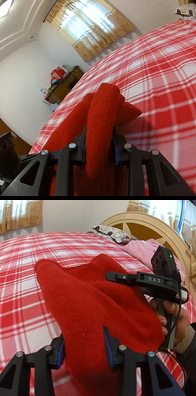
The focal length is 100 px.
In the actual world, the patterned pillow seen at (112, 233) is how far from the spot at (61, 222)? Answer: approximately 130.2 cm
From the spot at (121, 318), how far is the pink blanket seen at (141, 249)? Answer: approximately 72.8 cm
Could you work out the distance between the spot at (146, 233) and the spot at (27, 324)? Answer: approximately 132.8 cm
